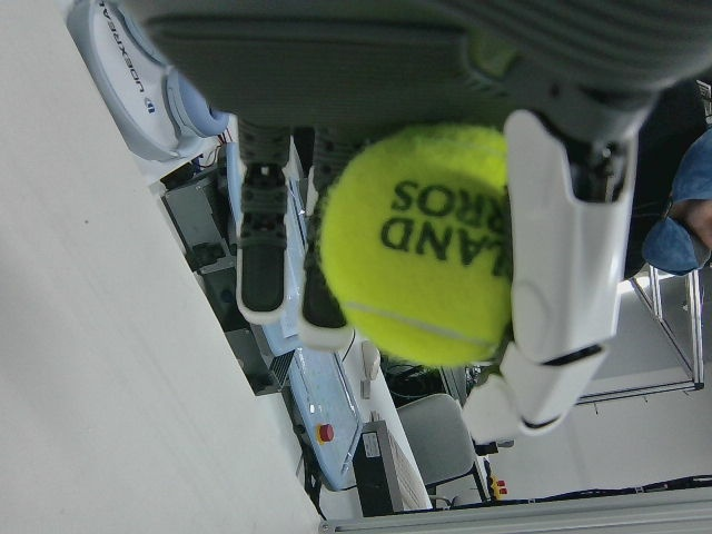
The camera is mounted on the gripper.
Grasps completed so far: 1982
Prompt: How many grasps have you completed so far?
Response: 1982 grasps

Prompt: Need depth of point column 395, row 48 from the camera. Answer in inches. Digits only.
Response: 3.2

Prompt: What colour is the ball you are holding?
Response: The ball is bright yellow-green.

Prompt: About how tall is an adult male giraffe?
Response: An adult male giraffe is usually about 5 to 5.5 metres tall.

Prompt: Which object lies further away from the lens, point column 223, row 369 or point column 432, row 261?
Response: point column 223, row 369

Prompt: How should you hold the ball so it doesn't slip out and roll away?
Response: With a firm, even grip.

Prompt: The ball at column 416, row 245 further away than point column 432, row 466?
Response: nope

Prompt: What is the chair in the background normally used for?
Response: A chair is normally used for sitting on.

